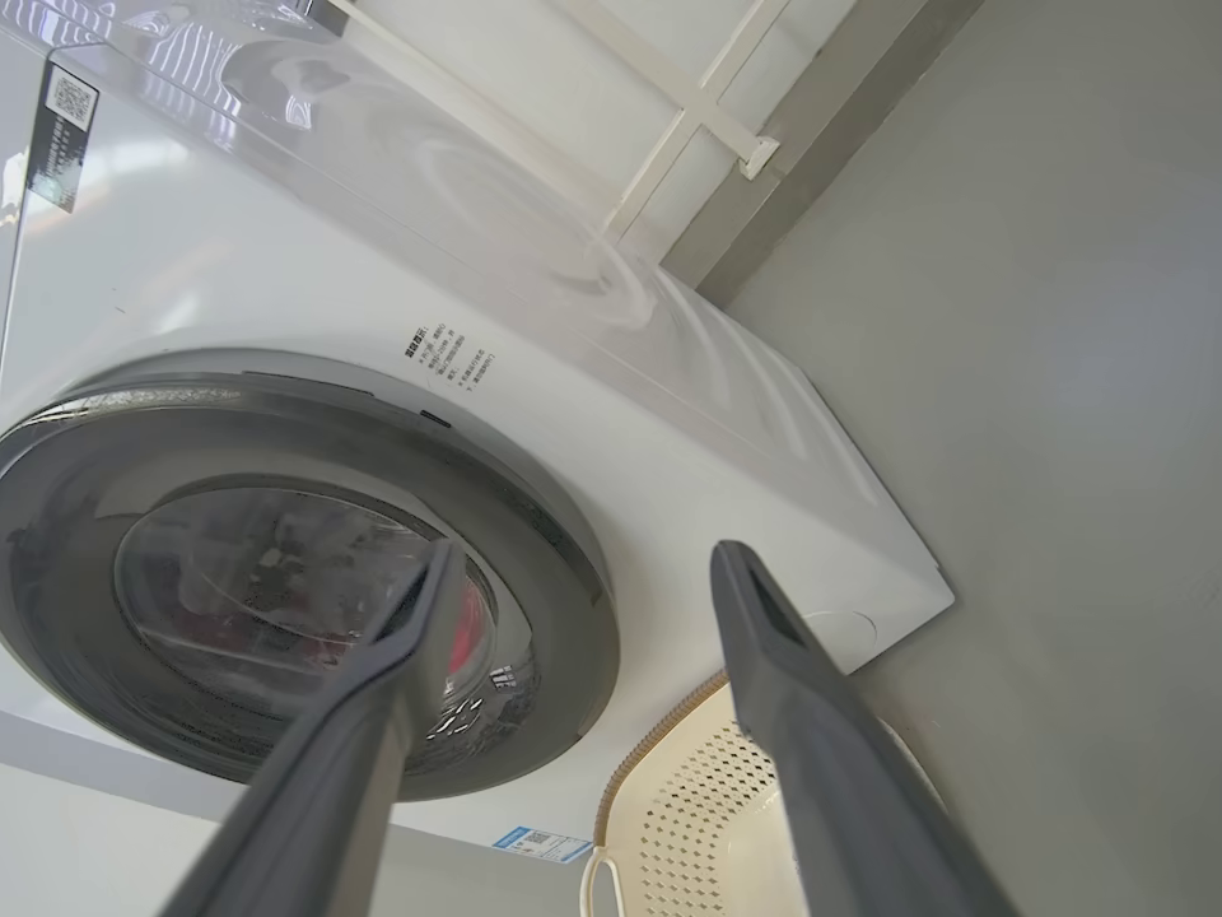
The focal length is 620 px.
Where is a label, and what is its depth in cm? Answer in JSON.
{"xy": [66, 106], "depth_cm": 28.5}
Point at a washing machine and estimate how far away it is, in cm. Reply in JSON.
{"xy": [231, 345], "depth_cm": 36.2}
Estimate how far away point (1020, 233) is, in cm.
65.4
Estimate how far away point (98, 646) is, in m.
0.488
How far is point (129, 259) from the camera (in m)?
0.329
